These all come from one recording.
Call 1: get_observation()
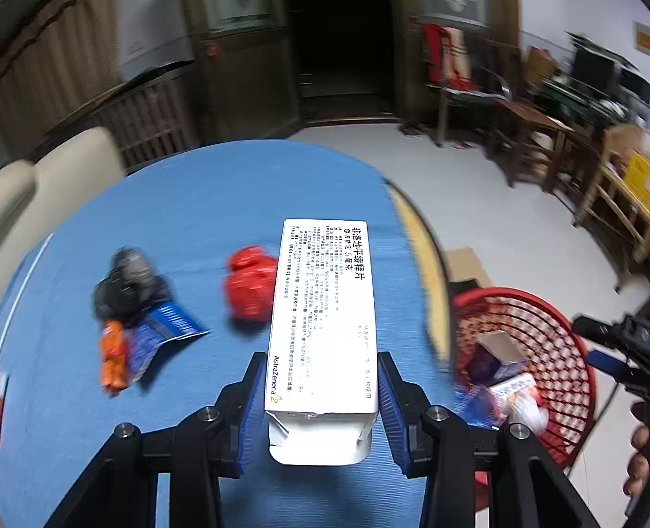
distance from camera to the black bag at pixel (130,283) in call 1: 0.225 m
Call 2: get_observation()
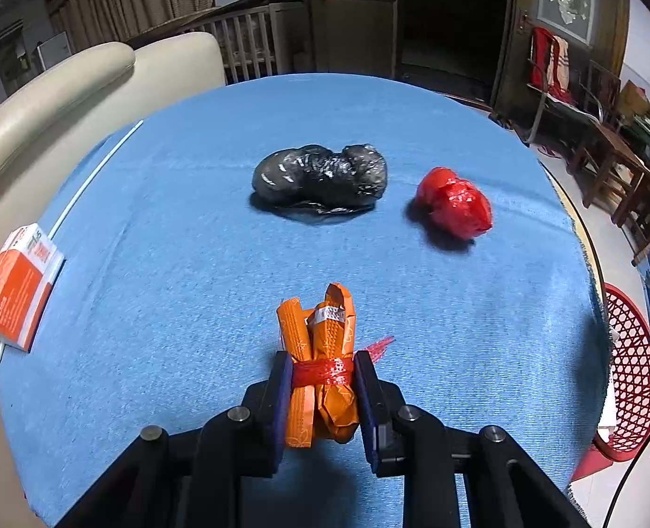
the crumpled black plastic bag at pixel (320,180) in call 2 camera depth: 0.234 m
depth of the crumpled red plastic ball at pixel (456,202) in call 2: 0.205 m
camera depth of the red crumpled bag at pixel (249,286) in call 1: 0.227 m
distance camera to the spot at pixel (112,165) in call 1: 0.761 m
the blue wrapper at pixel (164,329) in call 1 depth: 0.229 m
